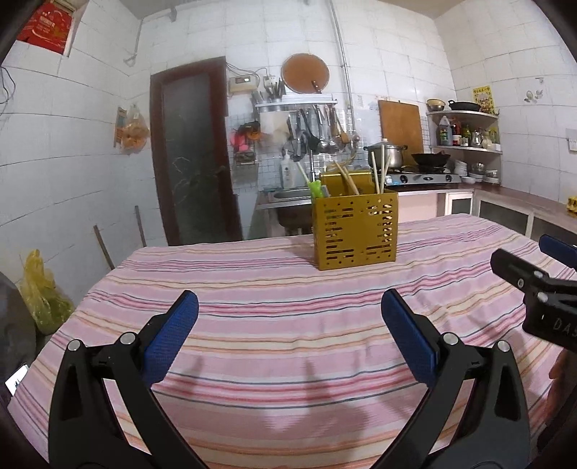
In this picture, how far from the camera is point (x=158, y=285)? [cm] Just the number.

35.5

How far from the camera would you say point (x=312, y=322) is? [cm] Just the number.

26.0

I want to know how far point (x=350, y=381) is from the camera. [cm] Just the number.

16.6

is the yellow perforated utensil caddy seen at (x=355, y=231) further away than 60 cm from cam

No

Say the depth of the striped tablecloth seen at (x=274, y=325). [cm] Just the number.

25.9

